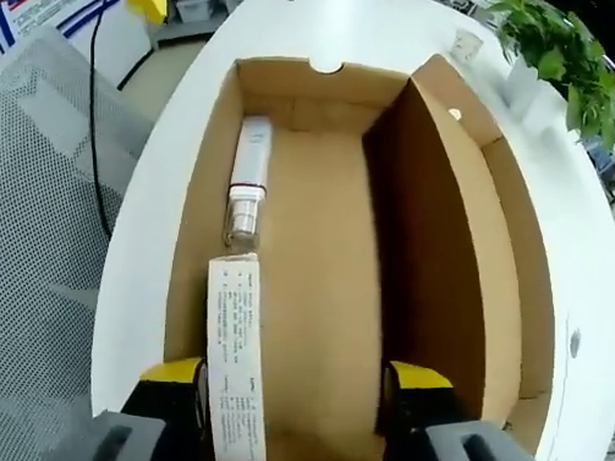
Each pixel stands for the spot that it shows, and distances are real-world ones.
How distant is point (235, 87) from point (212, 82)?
0.15 metres

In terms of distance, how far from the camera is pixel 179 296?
0.11 m

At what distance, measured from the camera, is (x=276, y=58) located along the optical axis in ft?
0.59

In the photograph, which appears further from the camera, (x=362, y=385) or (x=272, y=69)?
(x=272, y=69)

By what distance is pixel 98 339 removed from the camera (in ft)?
0.49

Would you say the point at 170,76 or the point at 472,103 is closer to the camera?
the point at 472,103

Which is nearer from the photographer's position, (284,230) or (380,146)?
(284,230)

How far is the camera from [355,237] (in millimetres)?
212

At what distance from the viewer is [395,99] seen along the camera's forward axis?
21.2 centimetres

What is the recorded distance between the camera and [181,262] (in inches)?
4.55

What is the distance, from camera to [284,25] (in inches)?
15.14

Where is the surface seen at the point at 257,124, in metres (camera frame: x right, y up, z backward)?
(-0.045, 0.098, -0.220)

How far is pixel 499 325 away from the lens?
4.72 inches

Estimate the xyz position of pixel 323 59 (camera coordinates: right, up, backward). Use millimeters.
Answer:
(27, 261, -331)

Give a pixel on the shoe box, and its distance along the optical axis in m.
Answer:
(357,235), 0.213 m

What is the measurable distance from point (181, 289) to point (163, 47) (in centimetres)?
260.1

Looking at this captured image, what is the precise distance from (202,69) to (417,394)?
419 mm

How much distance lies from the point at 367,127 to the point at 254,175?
0.13m
